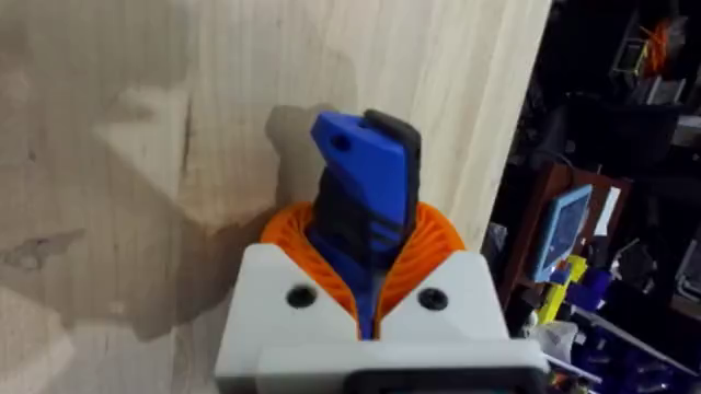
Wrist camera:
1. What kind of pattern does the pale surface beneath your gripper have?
Wood grain
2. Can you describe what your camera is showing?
Your white gripper with orange ribbed fingers holds a blue and black object over a pale wooden surface, with a dark, cluttered area off to the right.
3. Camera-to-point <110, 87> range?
Its depth is about 12.4 centimeters.
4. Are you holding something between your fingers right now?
Yes, there is an object held between your fingers.
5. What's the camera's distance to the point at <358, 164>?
About 15.9 centimeters.
